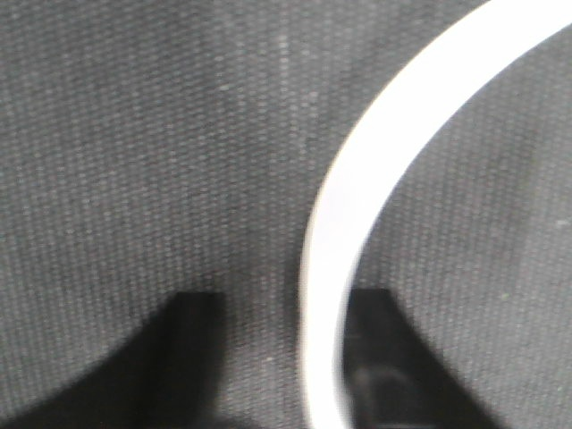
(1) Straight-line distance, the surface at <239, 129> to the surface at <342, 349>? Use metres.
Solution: 0.053 metres
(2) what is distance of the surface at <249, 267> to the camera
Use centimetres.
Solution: 10.8 centimetres
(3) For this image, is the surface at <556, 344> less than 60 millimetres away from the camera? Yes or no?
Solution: No
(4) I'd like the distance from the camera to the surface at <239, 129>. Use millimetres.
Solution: 98 millimetres
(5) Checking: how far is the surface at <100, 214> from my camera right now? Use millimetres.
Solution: 105 millimetres
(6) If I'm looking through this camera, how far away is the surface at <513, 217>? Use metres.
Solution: 0.102 metres
